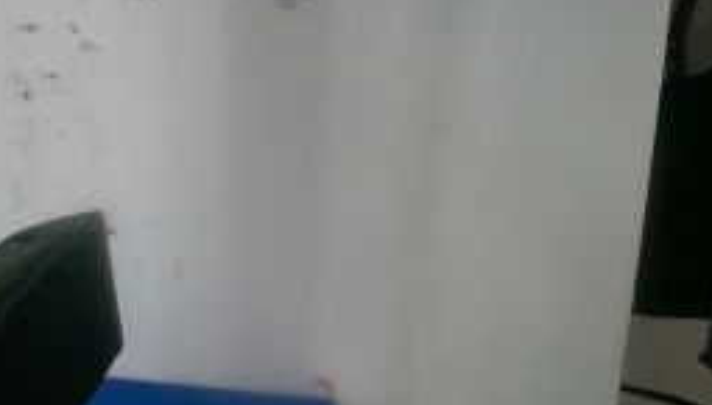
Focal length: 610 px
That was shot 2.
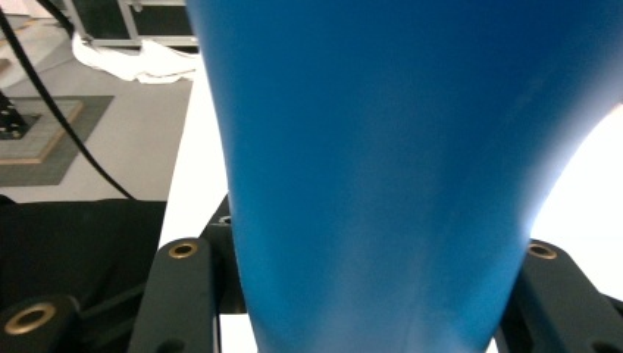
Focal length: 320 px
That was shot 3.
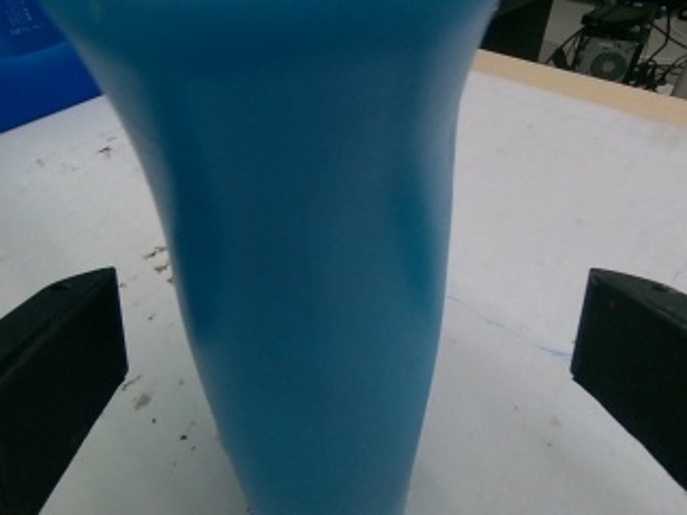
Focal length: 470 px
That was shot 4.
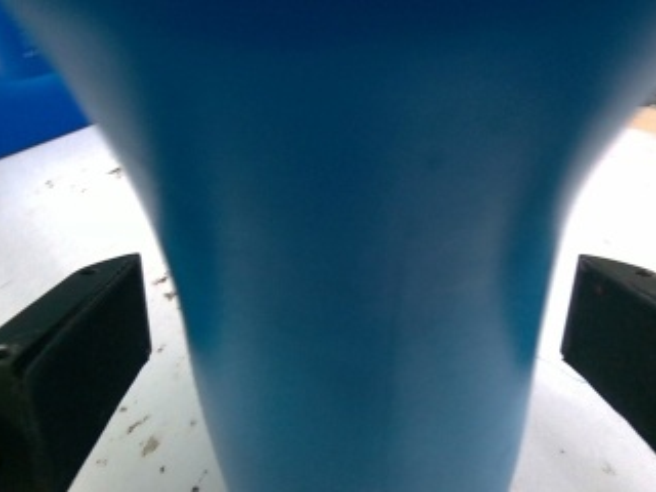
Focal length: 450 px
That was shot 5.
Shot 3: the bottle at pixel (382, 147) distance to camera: 4.1 centimeters
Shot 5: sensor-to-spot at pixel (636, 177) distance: 24.3 centimeters
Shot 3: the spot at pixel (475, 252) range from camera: 5.3 centimeters
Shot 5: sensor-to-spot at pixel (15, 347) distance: 6.0 centimeters
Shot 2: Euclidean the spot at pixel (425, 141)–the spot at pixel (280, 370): 13.9 centimeters
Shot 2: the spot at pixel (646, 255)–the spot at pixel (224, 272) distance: 28.5 centimeters
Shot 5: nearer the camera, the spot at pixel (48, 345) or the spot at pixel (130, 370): the spot at pixel (48, 345)
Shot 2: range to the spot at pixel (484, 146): 27.5 centimeters
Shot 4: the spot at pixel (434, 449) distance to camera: 15.1 centimeters
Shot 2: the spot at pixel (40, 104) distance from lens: 29.5 centimeters
